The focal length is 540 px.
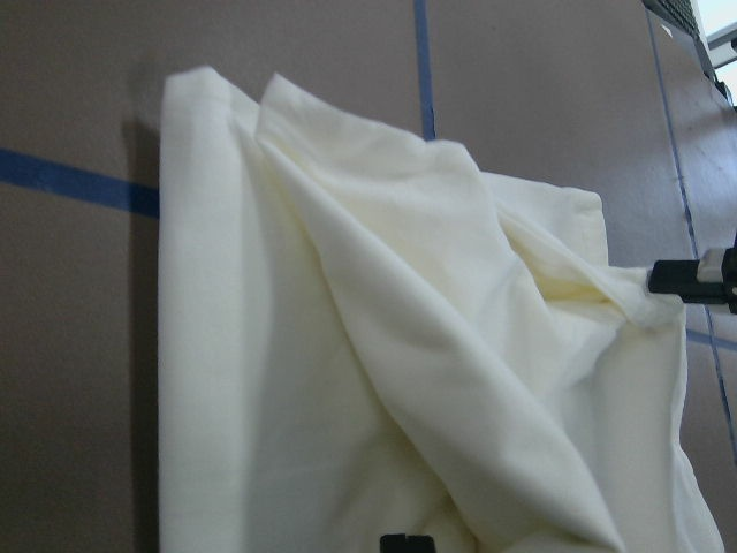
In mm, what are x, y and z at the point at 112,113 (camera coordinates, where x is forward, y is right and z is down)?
(169, -81, -53)

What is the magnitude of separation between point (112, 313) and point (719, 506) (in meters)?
0.480

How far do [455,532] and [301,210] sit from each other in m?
0.140

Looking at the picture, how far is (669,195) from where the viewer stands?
1.709ft

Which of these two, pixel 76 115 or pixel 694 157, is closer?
pixel 76 115

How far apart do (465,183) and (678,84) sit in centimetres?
56.4

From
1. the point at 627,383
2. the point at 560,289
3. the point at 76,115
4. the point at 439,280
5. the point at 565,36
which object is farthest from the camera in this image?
the point at 565,36

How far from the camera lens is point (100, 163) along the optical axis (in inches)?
6.42

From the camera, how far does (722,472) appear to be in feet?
1.474

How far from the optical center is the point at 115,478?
0.146 m

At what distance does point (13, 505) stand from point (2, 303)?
5.0 centimetres

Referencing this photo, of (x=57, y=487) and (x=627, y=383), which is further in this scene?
(x=627, y=383)

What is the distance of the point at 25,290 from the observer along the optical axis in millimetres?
142

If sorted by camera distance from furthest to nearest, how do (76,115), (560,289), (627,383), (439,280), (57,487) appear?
1. (627,383)
2. (560,289)
3. (439,280)
4. (76,115)
5. (57,487)

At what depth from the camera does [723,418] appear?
0.481m

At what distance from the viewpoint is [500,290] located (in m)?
0.238

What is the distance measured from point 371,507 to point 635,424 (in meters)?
0.187

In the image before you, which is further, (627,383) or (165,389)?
(627,383)

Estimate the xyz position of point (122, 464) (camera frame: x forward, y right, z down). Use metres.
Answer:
(0.149, -0.068, 0.051)

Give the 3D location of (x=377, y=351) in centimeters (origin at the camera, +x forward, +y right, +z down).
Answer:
(19.1, 0.3, 2.6)

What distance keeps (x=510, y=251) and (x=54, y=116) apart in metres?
0.184

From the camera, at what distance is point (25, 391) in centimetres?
13.7

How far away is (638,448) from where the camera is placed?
0.302 metres
